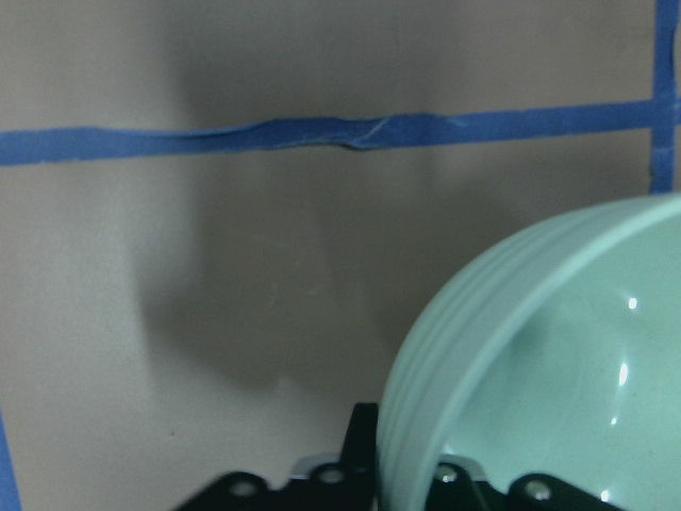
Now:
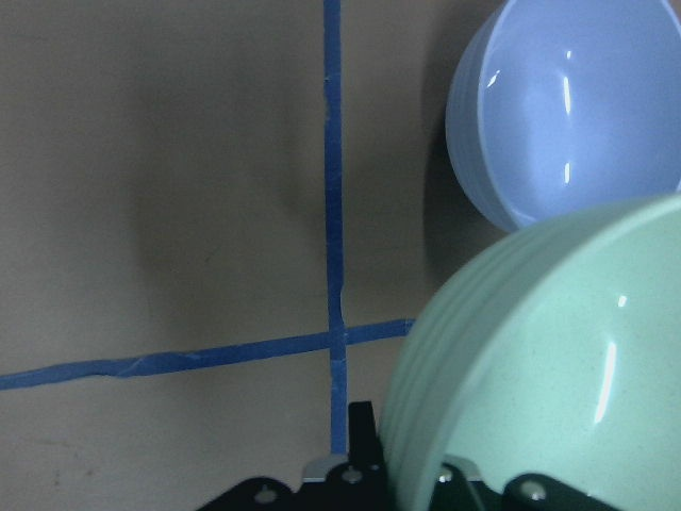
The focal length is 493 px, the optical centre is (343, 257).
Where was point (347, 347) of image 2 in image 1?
[676, 129]
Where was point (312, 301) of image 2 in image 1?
[631, 47]
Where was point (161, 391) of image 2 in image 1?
[412, 175]
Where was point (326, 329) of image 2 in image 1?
[648, 95]
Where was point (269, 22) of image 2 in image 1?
out of view
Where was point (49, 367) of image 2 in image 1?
[261, 125]
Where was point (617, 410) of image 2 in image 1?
out of view
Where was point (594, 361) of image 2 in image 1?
out of view
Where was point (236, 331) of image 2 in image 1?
[519, 88]
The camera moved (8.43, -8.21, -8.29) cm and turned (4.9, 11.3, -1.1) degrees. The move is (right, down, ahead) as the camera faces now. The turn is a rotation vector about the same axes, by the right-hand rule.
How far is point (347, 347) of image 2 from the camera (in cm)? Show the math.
Match in image 1: (676, 129)
Lens distortion: small
With the camera's turn undone = (676, 129) rotated by (-4.9, -11.3, 1.1) degrees = (547, 189)
Disparity in x = 547 - 347 = 200 px
Pixels from centre = 547 - 343 = 204 px
Depth = (focal length * move right - pixels from centre * move ahead) / disparity = (493 * 8.43 - 204 * (-8.29)) / 200 = (4155.99 - (-1691.16)) / 200 = 5847.15 / 200 = 29.2 cm
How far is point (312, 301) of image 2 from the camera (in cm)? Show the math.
Match in image 1: (631, 47)
Lens distortion: small
With the camera's turn undone = (631, 47) rotated by (-4.9, -11.3, 1.1) degrees = (509, 115)
Disparity in x = 509 - 312 = 197 px
Pixels from centre = 509 - 343 = 166 px
Depth = (focal length * move right - pixels from centre * move ahead) / disparity = (493 * 8.43 - 166 * (-8.29)) / 197 = (4155.99 - (-1376.14)) / 197 = 5532.13 / 197 = 28.1 cm
